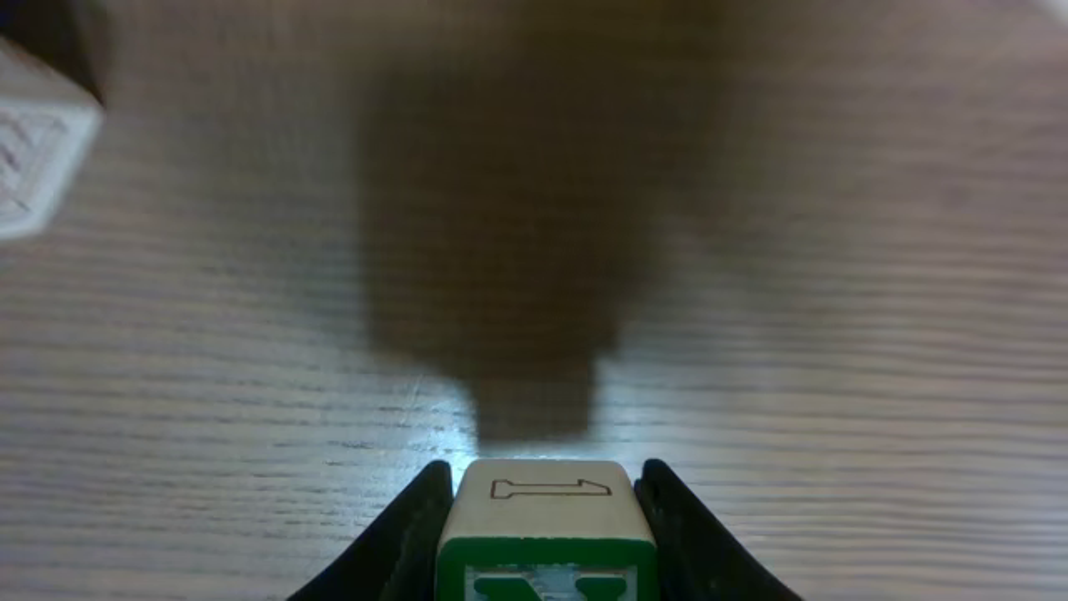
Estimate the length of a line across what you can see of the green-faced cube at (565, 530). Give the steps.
Actual span ≈ 2.8 cm
Edge pixels: (444, 530), (648, 530)
Span in pixels = 648 - 444 = 204 px
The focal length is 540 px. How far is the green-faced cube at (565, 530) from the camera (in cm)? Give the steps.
Distance from the camera = focal length * actual span / span in pixels = 540 * 2.8 / 204 = 7.4 cm
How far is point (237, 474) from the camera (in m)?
0.119
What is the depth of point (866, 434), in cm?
12.8
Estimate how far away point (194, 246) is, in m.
0.106
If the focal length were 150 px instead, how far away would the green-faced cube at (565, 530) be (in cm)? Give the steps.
Distance from the camera = focal length * actual span / span in pixels = 150 * 2.8 / 204 = 2.1 cm
